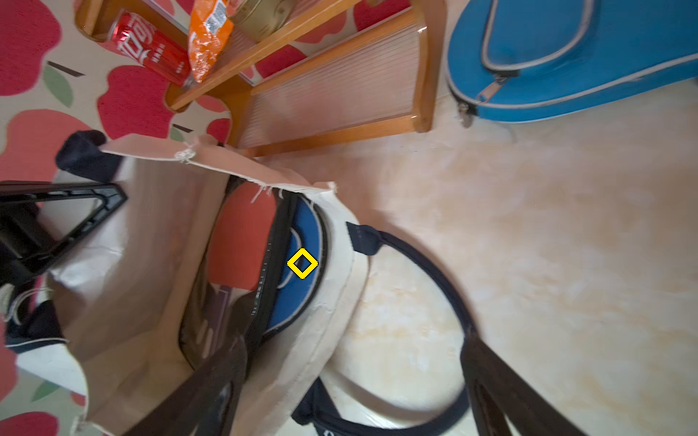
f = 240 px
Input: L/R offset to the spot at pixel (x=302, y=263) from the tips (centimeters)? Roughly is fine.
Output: left: 7
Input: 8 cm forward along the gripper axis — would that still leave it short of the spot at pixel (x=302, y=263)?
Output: Yes
